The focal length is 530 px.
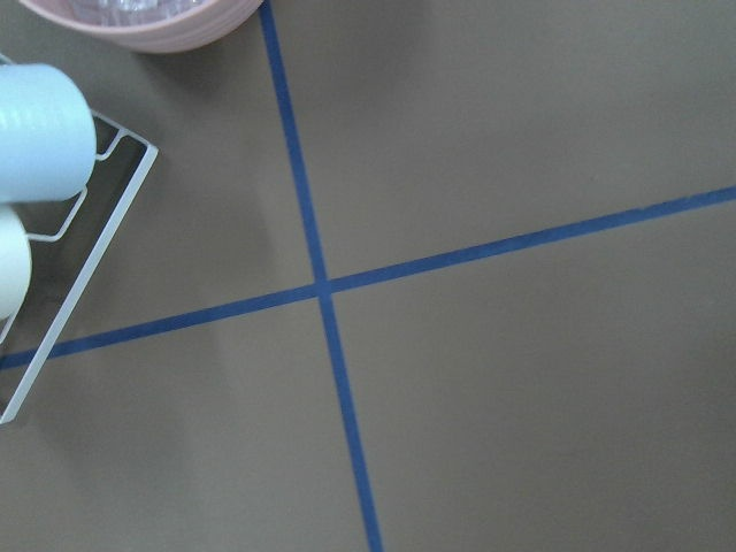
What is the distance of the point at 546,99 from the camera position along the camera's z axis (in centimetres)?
38.6

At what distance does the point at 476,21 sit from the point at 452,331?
226 mm

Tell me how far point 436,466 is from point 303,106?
0.278 m

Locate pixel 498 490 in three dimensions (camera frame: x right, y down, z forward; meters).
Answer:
(0.092, 0.150, 0.380)

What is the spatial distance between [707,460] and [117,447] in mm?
423

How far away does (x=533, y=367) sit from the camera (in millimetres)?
382

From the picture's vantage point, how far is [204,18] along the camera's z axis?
315mm

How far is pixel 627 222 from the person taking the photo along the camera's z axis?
38.3 centimetres

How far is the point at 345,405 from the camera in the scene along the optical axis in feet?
1.265

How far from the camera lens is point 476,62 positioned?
0.388 meters

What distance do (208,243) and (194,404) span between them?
4.64 inches

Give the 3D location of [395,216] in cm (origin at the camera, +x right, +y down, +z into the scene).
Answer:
(1.9, -4.5, 38.8)

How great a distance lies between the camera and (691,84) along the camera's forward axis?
38.2 centimetres

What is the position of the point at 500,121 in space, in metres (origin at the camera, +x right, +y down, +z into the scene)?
(0.096, -0.114, 0.387)

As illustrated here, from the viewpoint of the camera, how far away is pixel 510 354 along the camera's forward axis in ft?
1.255

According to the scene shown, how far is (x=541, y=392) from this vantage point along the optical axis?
1.251ft

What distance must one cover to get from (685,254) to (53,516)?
496mm

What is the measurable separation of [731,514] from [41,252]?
53.1 cm
